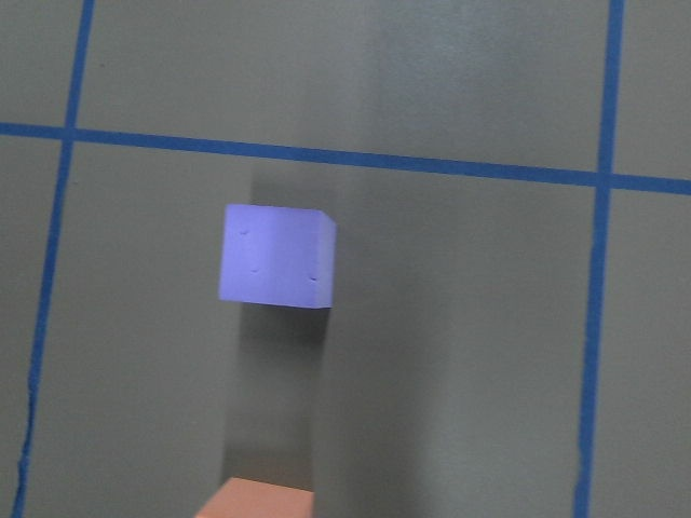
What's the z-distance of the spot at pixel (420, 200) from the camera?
357 mm

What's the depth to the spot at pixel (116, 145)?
390 mm

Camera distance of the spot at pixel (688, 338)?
328 mm

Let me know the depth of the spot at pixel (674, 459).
324 mm

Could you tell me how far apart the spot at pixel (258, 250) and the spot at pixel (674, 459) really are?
302 mm

